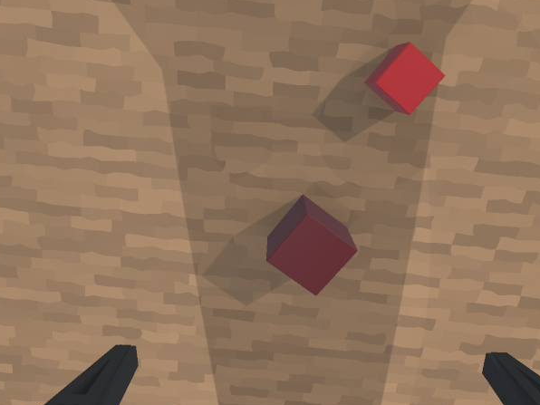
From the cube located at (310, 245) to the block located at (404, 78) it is 10.2 cm.
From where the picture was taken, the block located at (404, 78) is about 20.1 cm away.
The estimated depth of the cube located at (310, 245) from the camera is 21.9 cm.
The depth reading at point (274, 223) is 25.5 cm.
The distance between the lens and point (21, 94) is 23.2 cm.
